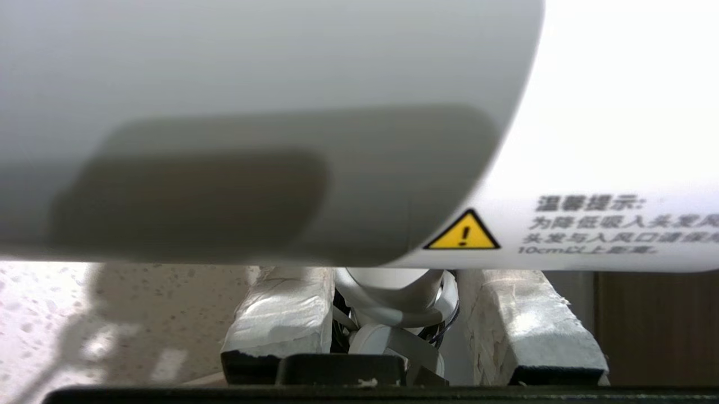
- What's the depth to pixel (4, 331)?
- 19.5cm
